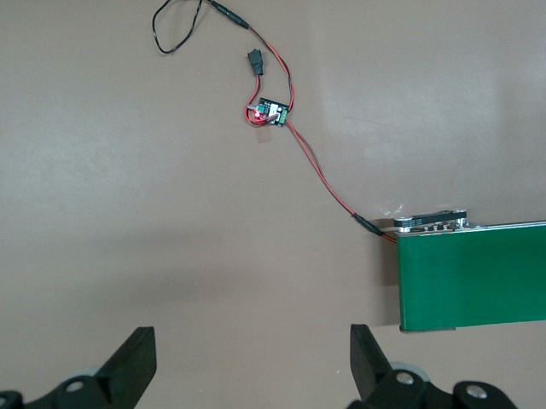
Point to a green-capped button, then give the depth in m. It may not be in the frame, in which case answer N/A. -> N/A
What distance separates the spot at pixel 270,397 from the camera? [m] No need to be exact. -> 0.59
